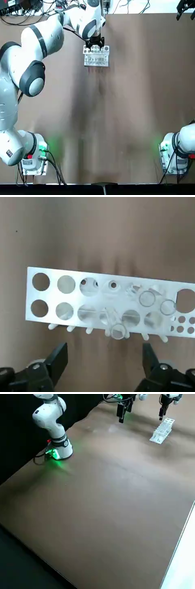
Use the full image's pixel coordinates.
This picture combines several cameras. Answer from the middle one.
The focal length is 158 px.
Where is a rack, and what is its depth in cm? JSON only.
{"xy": [44, 296], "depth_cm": 19.6}
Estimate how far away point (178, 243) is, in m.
0.278
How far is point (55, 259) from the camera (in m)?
0.287
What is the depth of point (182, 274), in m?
0.284
